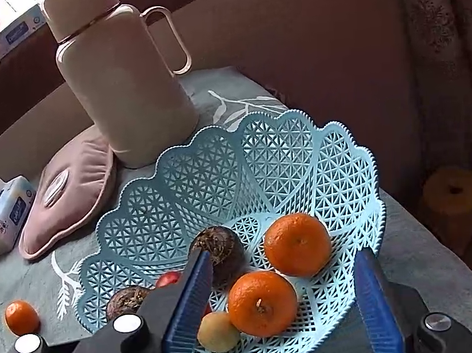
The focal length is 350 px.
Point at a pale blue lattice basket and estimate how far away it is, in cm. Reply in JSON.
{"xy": [269, 169], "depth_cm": 28.1}
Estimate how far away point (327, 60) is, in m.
0.764
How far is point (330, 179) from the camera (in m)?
0.242
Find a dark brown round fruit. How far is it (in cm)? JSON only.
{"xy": [224, 246], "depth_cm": 23.2}
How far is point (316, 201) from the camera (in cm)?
25.0
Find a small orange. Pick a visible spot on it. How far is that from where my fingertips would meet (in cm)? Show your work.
Where the fingertips would meet: pixel (282, 265), depth ≈ 12.9 cm
Small orange: pixel (262, 300), depth ≈ 17.9 cm
Forward = object depth − fingertip depth = 17.9 − 12.9 = 5.0 cm
Right of the fingertips ≈ -1.0 cm
Down from the fingertips ≈ 3.4 cm
Total distance = √(forward² + right² + down²) = √(5.0² + (-1.0)² + 3.4²) = 6.1 cm
